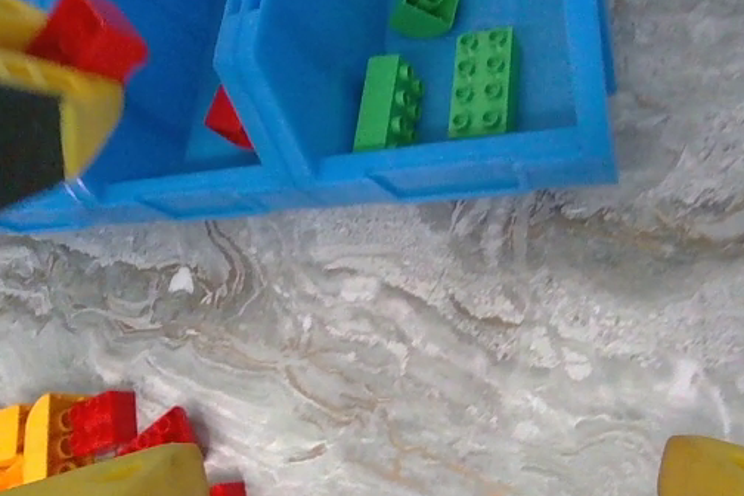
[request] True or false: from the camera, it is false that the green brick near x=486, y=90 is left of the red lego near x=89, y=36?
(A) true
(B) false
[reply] A
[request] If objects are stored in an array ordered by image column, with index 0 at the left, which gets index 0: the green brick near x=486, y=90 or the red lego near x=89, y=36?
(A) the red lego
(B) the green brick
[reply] A
